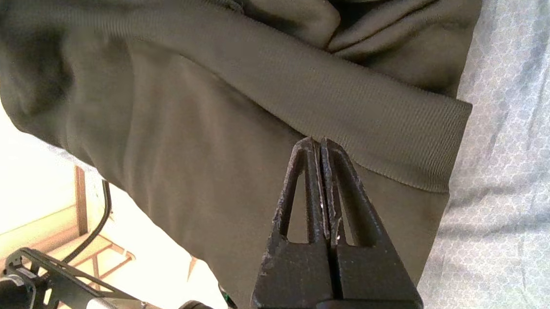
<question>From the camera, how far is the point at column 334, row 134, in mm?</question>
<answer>The point at column 334, row 134 sits about 201 mm away.</answer>
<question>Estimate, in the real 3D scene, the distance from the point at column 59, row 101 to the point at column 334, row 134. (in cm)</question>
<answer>Just about 31.6 cm.</answer>
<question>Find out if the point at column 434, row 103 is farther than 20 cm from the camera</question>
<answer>no</answer>
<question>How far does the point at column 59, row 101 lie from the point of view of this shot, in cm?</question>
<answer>Estimated at 35.1 cm.</answer>
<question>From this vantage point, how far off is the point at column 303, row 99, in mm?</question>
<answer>The depth is 206 mm.</answer>
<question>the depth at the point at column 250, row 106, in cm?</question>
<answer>23.9 cm.</answer>
